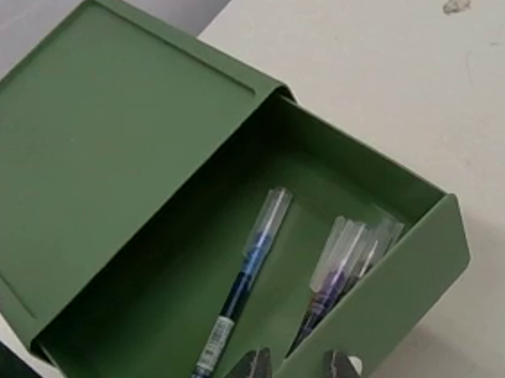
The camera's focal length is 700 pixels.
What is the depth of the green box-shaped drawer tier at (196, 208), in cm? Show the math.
True size ≈ 18.8 cm
Opposite edges: (57, 364), (293, 101)
Size in the image = √((293 − 57)² + (364 − 101)²) = 353 px
Depth = focal length × true size ÷ size in the image = 700 × 18.8 ÷ 353 = 37.3 cm
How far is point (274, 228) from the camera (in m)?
0.403
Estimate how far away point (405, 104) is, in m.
0.624
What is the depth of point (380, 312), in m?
0.319
